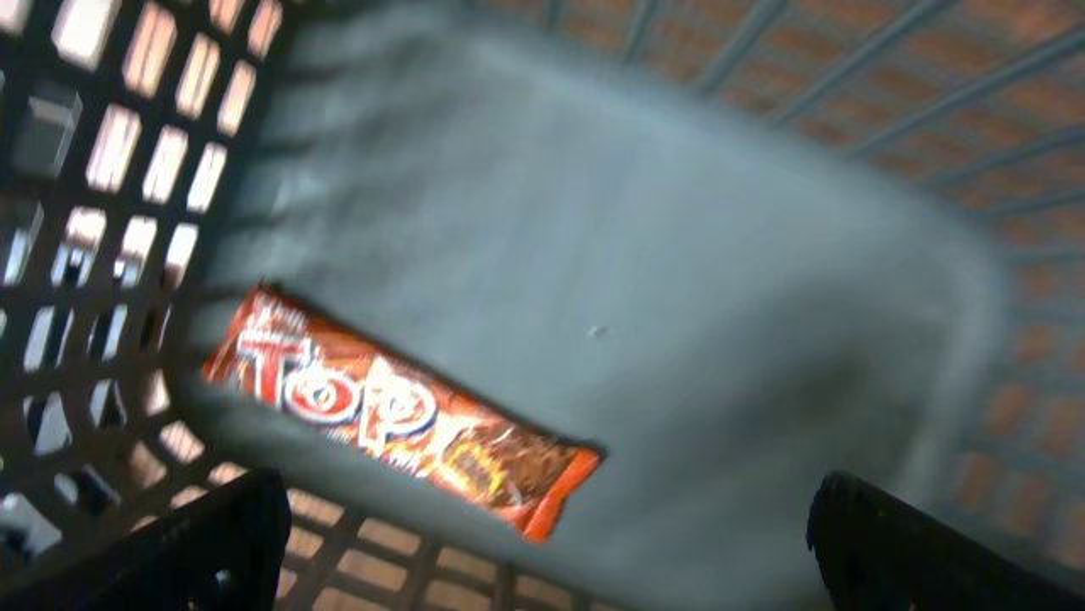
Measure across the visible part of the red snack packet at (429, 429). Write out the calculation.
True span ≈ 17.1 cm
Edges: (228, 329), (567, 497)
Span in pixels = √((567 − 228)² + (497 − 329)²) = 378 px
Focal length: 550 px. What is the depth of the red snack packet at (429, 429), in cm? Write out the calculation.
Distance from the camera = focal length × true span / span in pixels = 550 × 17.1 / 378 = 24.9 cm
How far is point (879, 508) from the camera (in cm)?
7.8
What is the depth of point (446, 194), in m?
0.26
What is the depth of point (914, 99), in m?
0.19
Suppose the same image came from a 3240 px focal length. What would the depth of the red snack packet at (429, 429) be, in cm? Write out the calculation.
Distance from the camera = focal length × true span / span in pixels = 3240 × 17.1 / 378 = 146.6 cm
